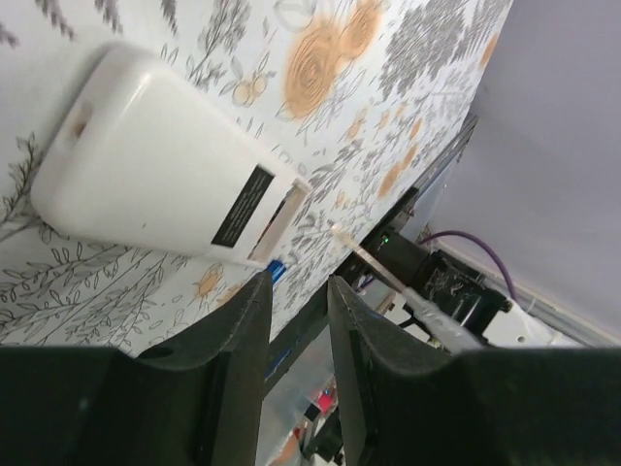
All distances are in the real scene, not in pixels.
Give me the direct distance from pixel (435, 201) to pixel (315, 29).
Answer:
589 millimetres
Can you tell how much farther the camera is from pixel (273, 149) than from pixel (129, 268)?
Answer:
38 millimetres
Camera distance of pixel (435, 201)?
Answer:
703 millimetres
How far from the camera would you say pixel (315, 29) is?
Answer:
165 millimetres
whats closer to the camera pixel (212, 279) or pixel (216, 196)
Answer:
pixel (216, 196)
How far is pixel (95, 130) from where the picture was taken?
Answer:
93 millimetres
Say how far pixel (216, 196) is from pixel (95, 130).
Answer:
52 millimetres
Taking depth into account, what's the distance between pixel (273, 149) and pixel (212, 279)?
Answer:
76 millimetres
